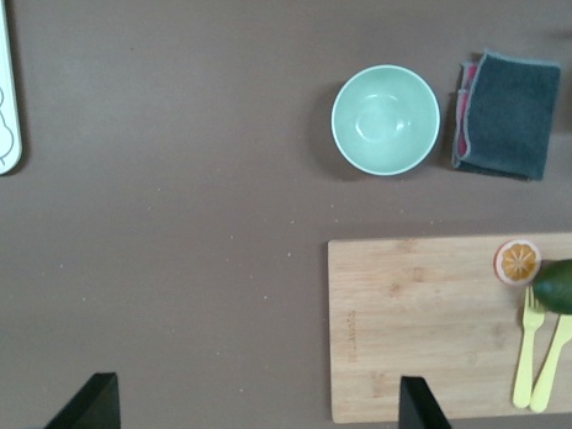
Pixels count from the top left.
Measured from the camera, point (337, 306) is 59.0 cm away.
From the lens, point (72, 305) is about 60.7 cm away.
The estimated distance from point (570, 234) to point (263, 32) is 44.8 cm.
In this image, the depth of point (263, 32) is roughly 56.4 cm.
The real-world distance between point (323, 51) and point (539, 255) is approximately 36.2 cm.
Measured from the camera, point (323, 51) is 56.6 cm away.
The segment joining point (427, 106) and point (72, 305) has a length of 49.4 cm.
